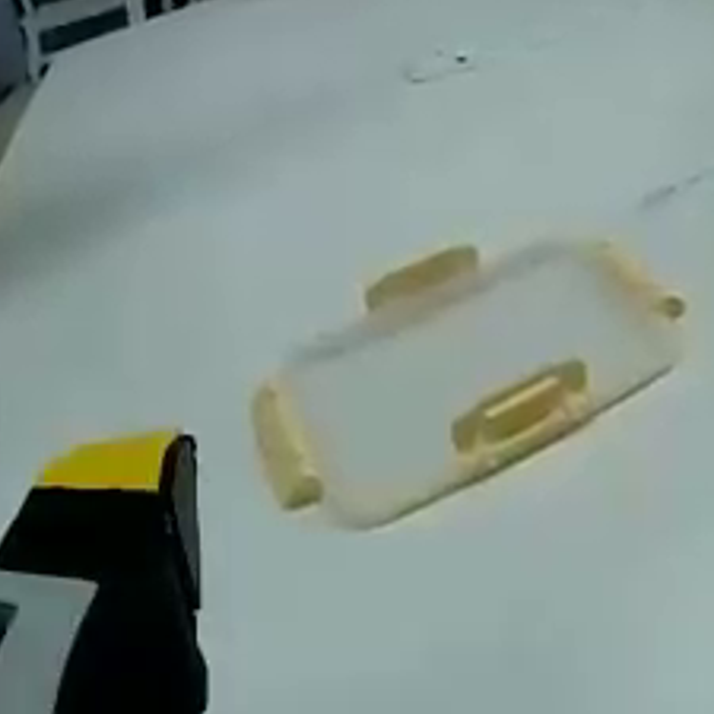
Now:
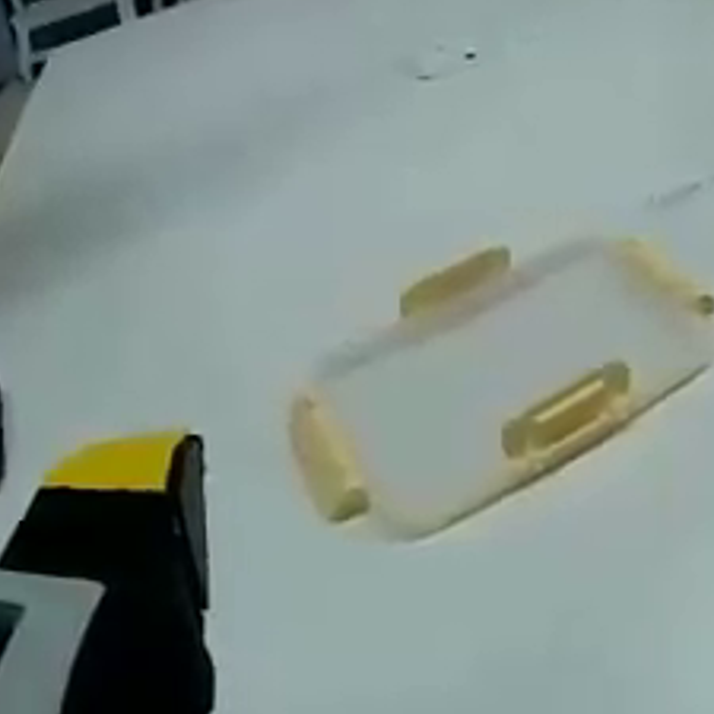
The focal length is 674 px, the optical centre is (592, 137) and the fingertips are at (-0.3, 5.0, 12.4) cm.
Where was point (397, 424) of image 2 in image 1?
[361, 416]
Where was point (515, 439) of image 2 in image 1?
[465, 433]
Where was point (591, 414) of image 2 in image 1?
[545, 410]
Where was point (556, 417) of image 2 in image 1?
[508, 412]
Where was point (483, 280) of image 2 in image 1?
[450, 277]
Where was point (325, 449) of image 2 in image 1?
[284, 438]
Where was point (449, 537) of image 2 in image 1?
[404, 527]
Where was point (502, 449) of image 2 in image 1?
[453, 442]
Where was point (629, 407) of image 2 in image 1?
[587, 406]
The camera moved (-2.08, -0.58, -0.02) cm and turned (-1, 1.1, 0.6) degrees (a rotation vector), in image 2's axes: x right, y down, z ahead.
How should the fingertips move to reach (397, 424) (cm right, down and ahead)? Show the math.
In image 1: (361, 416)
Lens distortion: too large to triangulate
Estimated depth ≈ 26.7 cm
Right of the camera ≈ -8.5 cm
Down from the camera ≈ 12.6 cm
Offset = (right, down, depth) - fingertips = (-8.5, 12.6, 26.7) - (-0.3, 5.0, 12.4) = (-8.2, 7.6, 14.3) cm
Is that point where the fingertips would close? no
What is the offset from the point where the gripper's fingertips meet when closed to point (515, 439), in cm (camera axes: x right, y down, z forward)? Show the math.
In image 1: (465, 433)
Lens distortion: too large to triangulate
Estimated depth ≈ 23.5 cm
Right of the camera ≈ -2.9 cm
Down from the camera ≈ 11.4 cm
Offset = (right, down, depth) - fingertips = (-2.9, 11.4, 23.5) - (-0.3, 5.0, 12.4) = (-2.6, 6.4, 11.1) cm
Is that point where the fingertips would close? no
